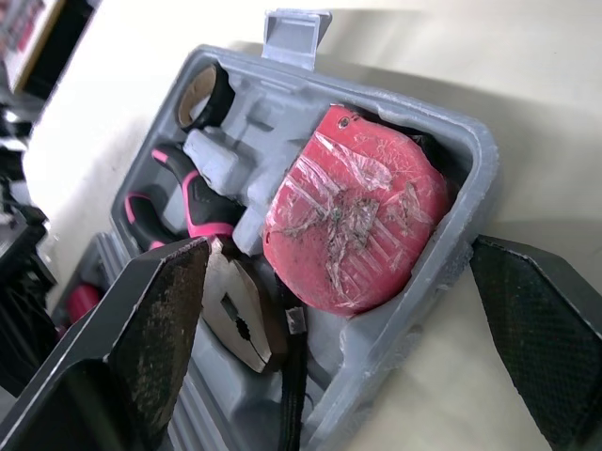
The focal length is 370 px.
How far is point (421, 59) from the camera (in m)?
0.116
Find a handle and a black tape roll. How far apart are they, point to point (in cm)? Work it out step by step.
Handle: at (212, 215), depth ≈ 15.3 cm
Black tape roll: at (212, 85), depth ≈ 18.8 cm
Gap across the image ≈ 6.8 cm
Depth gap = 18.8 - 15.3 = 3.5 cm
Straight-line distance = √(gap across the image² + depth gap²) = √(6.8² + 3.5²) = 7.6 cm
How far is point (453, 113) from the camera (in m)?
0.091
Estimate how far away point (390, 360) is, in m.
0.093
